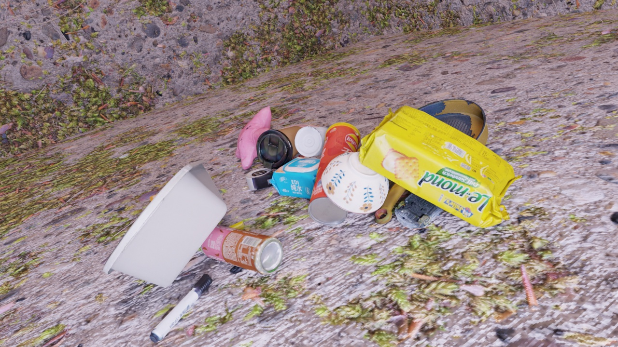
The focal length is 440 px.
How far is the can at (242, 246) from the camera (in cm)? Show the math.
Edges: (204, 241), (282, 259)
True span ≈ 12.8 cm
Apparent span = √((282 − 204)² + (259 − 241)²) = 80 px
Depth = focal length × true span / apparent span = 440 × 12.8 / 80 = 70.4 cm
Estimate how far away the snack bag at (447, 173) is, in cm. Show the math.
Edges: (360, 148), (508, 213)
True span ≈ 25.6 cm
Apparent span = √((508 − 360)² + (213 − 148)²) = 162 px
Depth = focal length × true span / apparent span = 440 × 25.6 / 162 = 69.5 cm
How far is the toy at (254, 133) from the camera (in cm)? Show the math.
Edges: (269, 107), (241, 167)
True span ≈ 18.3 cm
Apparent span = √((269 − 241)² + (167 − 107)²) = 66 px
Depth = focal length × true span / apparent span = 440 × 18.3 / 66 = 122.0 cm
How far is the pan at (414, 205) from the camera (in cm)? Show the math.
Edges: (464, 99), (410, 228)
True span ≈ 26.3 cm
Apparent span = √((464 − 410)² + (228 − 99)²) = 140 px
Depth = focal length × true span / apparent span = 440 × 26.3 / 140 = 82.7 cm
